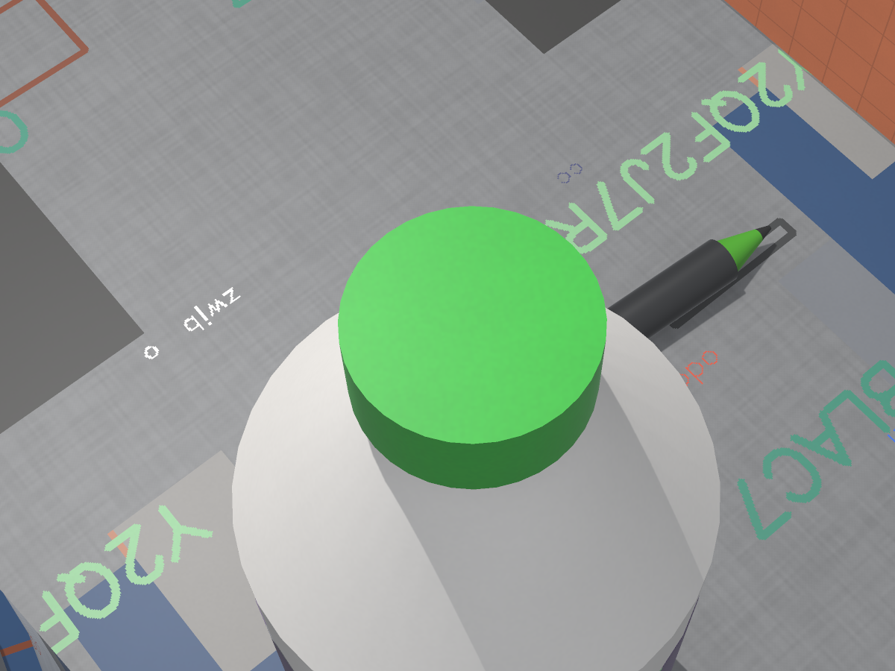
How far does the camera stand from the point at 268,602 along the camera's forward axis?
20.9 cm

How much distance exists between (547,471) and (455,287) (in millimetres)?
26

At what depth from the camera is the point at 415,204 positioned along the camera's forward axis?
1.212 ft

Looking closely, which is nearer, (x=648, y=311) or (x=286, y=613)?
(x=286, y=613)

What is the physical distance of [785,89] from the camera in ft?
1.25

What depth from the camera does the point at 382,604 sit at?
196mm

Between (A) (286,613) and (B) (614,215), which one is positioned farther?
(B) (614,215)

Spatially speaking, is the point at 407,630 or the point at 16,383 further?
the point at 16,383

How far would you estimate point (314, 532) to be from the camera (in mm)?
199

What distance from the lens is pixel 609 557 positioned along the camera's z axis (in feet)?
0.64

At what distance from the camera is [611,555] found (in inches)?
7.72

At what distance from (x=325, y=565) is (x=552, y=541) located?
0.098 ft

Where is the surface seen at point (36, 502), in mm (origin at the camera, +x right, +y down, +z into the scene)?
(-88, 36, 337)

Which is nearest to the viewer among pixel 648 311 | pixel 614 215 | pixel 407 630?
pixel 407 630

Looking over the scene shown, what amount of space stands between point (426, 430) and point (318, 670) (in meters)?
0.05

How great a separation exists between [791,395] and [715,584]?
0.155 feet

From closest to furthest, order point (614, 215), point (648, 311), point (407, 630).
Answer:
point (407, 630) < point (648, 311) < point (614, 215)

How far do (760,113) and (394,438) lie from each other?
230mm

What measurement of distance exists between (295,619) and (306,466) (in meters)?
0.02

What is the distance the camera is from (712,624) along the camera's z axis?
0.32 metres

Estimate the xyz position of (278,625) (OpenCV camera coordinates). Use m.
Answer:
(-0.022, 0.038, 0.208)

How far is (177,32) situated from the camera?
1.295 feet

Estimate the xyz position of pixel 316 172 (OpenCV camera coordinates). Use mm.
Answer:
(-31, -39, 374)
